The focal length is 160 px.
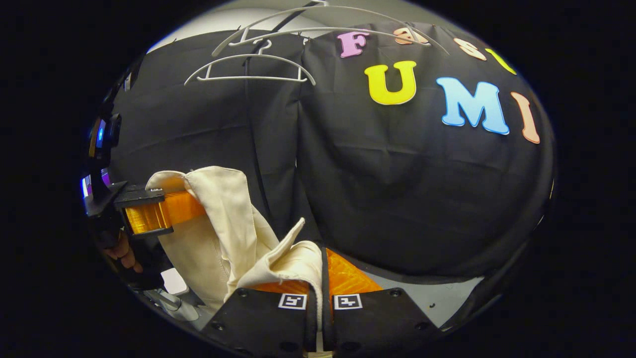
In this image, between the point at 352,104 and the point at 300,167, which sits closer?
the point at 352,104

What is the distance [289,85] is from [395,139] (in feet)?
2.69

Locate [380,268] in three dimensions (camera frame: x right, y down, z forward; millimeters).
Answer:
(397, 625, 837)

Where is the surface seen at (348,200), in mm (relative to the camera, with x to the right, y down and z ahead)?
(166, 114, 908)

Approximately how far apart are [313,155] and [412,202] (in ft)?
2.16

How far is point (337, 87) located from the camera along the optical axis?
2.535 ft

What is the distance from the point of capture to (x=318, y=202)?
1058mm

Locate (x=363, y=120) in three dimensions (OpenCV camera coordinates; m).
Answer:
(0.226, -0.361, 0.739)

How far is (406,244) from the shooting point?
72.5 centimetres

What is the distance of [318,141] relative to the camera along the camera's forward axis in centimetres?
95.2

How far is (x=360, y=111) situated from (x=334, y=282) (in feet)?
2.76

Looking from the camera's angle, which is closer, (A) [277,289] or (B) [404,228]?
(A) [277,289]

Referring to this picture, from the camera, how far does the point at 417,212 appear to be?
66.5 cm

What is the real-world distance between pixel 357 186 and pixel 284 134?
2.030 ft

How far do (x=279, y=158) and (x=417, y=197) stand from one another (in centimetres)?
88.2

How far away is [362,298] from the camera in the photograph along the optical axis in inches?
2.37

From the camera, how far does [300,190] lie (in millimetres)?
1138

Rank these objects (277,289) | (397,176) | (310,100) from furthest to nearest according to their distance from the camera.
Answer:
(310,100)
(397,176)
(277,289)

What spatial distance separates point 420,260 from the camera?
0.68 meters

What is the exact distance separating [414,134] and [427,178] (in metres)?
0.24

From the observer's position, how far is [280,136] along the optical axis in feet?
3.34

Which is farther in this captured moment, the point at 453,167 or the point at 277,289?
the point at 453,167

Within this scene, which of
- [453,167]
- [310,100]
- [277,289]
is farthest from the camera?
[310,100]
